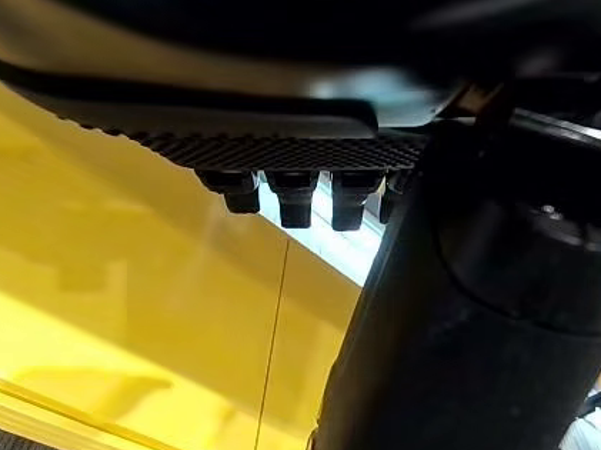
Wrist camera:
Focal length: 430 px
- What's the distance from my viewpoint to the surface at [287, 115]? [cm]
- 6.4cm
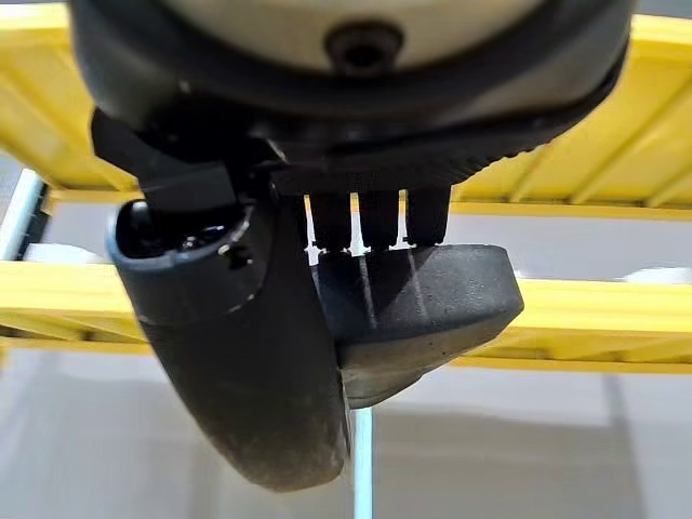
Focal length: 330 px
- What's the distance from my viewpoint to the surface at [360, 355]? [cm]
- 8.2cm
